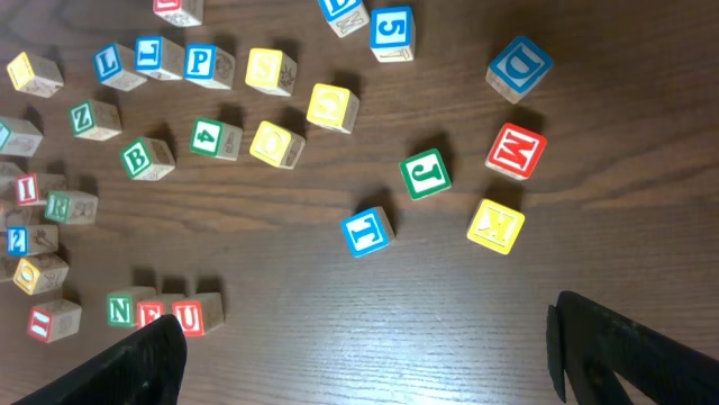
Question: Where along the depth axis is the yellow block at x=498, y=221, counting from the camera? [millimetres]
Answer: 251

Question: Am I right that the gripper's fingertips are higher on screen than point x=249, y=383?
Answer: yes

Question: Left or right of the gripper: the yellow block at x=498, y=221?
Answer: right

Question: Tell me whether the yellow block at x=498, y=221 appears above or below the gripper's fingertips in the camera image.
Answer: above

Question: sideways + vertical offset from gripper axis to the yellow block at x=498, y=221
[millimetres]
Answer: right by 97 and down by 46

